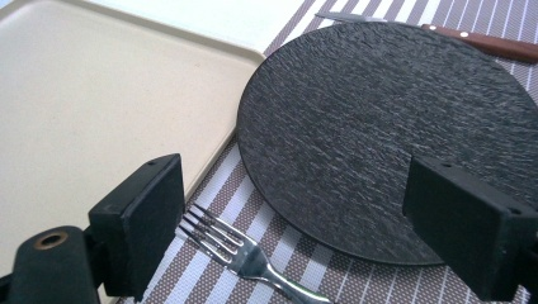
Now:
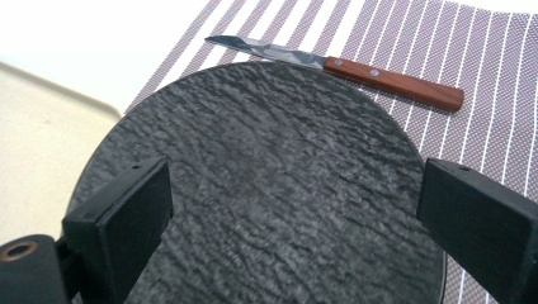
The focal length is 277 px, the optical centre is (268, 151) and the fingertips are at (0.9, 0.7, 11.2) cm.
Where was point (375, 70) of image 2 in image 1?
[465, 32]
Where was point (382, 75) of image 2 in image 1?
[471, 36]
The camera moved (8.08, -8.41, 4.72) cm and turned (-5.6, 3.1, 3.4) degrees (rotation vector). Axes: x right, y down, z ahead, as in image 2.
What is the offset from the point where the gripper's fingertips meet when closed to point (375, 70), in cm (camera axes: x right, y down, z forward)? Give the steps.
In image 1: (465, 32)
Lens distortion: small
Without the rotation = (465, 32) rotated by (5.6, -3.1, -3.4) degrees = (444, -8)
Parallax in y = -8 - 70 = -78 px
Pixels from centre = -8 - 151 = -159 px
Depth = (focal length * move down - pixels from centre * move ahead) / parallax = (277 * (-8.41) - (-159) * 4.72) / (-78) = (-2329.57 - (-750.48)) / (-78) = -1579.09 / (-78) = 20.2 cm
Right of the camera = (x - centre x) * depth / focal length = (375 - 268) * 20.2 / 277 = 7.8 cm
Down from the camera = (y - centre y) * depth / focal length = (70 - 151) * 20.2 / 277 = -5.9 cm
From the fingertips = (right, down, depth) - fingertips = (7.8, -5.9, 20.2) - (0.9, 0.7, 11.2) = (6.9, -6.6, 9.0) cm
Would the fingertips close on that exact spot? no
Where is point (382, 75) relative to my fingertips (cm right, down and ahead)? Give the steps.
In image 1: (471, 36)
Lens distortion: small
Without the rotation = (471, 36) rotated by (5.6, -3.1, -3.4) degrees = (450, -4)
Parallax in y = -4 - 75 = -79 px
Pixels from centre = -4 - 151 = -155 px
Depth = (focal length * move down - pixels from centre * move ahead) / parallax = (277 * (-8.41) - (-155) * 4.72) / (-79) = (-2329.57 - (-731.6)) / (-79) = -1597.97 / (-79) = 20.2 cm
Right of the camera = (x - centre x) * depth / focal length = (382 - 268) * 20.2 / 277 = 8.3 cm
Down from the camera = (y - centre y) * depth / focal length = (75 - 151) * 20.2 / 277 = -5.5 cm
From the fingertips = (right, down, depth) - fingertips = (8.3, -5.5, 20.2) - (0.9, 0.7, 11.2) = (7.4, -6.2, 9.0) cm
Would the fingertips close on that exact spot? no
